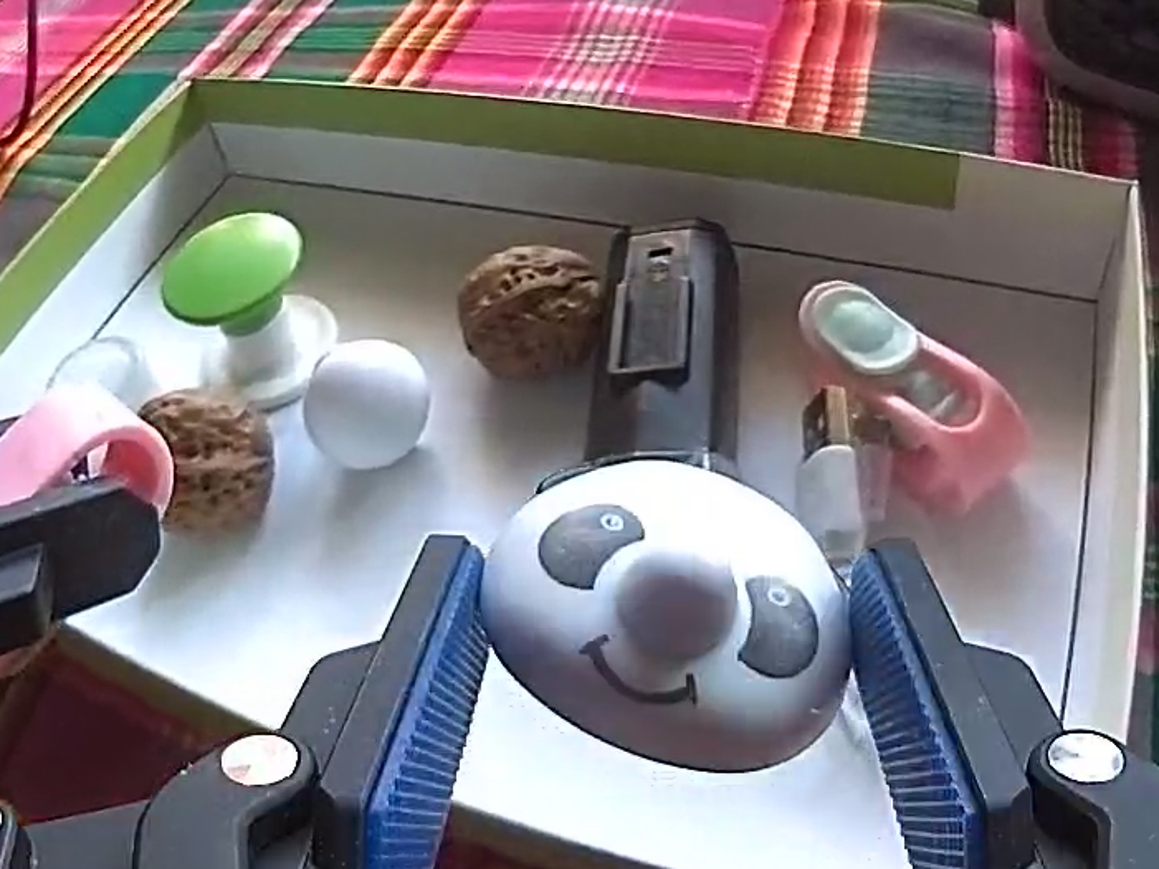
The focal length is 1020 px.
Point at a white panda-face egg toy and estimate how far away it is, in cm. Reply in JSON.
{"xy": [662, 605], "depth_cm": 10.5}
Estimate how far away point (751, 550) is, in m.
0.11
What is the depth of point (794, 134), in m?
0.21
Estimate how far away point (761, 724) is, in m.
0.10
